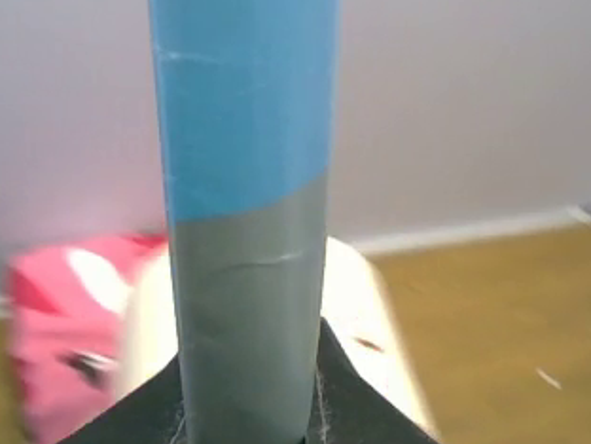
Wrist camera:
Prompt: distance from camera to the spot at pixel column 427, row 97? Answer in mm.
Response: 822

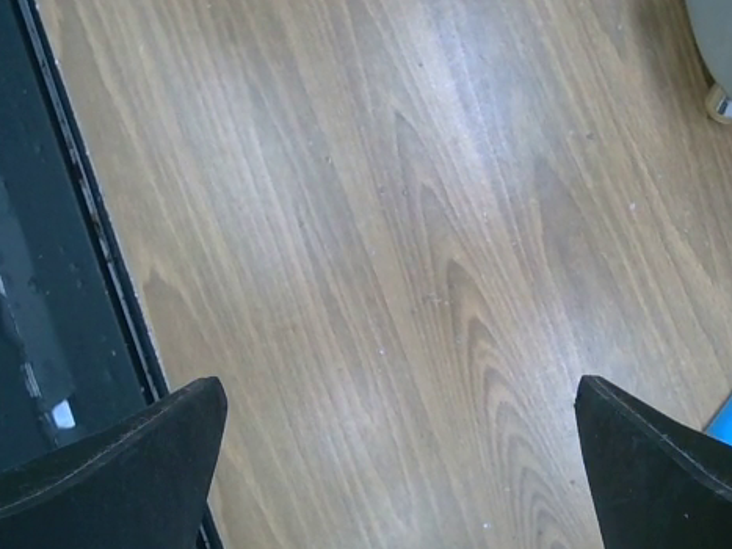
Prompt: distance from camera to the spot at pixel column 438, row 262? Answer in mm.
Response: 354

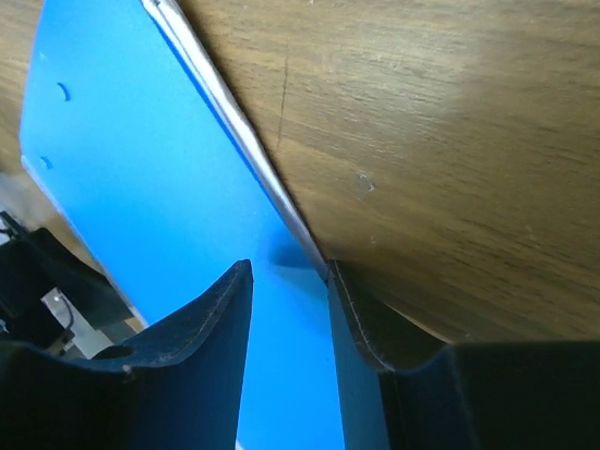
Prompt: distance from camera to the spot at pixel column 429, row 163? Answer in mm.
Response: 100

